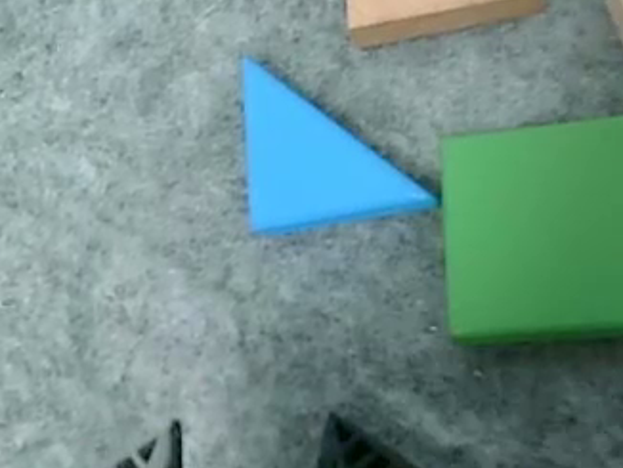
The Euclidean distance from the surface at column 316, row 255 to the surface at column 595, row 300 measures 4 cm.
Looking through the camera, the surface at column 52, row 46 is about 17 cm away.
Measured from the camera, the surface at column 532, row 119 is 14 cm away.
From the viewpoint of this photo, the surface at column 421, row 119 is 15 cm away.
